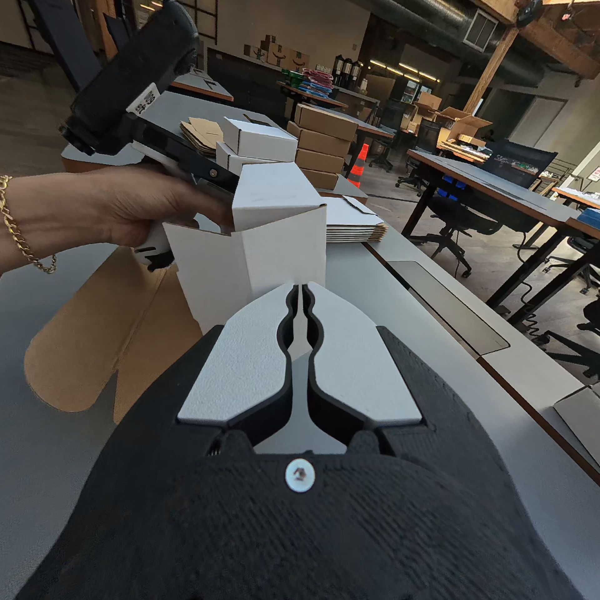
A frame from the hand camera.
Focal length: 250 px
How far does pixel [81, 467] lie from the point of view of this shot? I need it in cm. around 18.4 cm
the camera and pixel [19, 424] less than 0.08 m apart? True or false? false
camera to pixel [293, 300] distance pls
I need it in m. around 0.117 m
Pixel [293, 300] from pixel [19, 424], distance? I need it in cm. around 24.5 cm
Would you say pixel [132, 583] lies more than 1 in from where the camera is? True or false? true
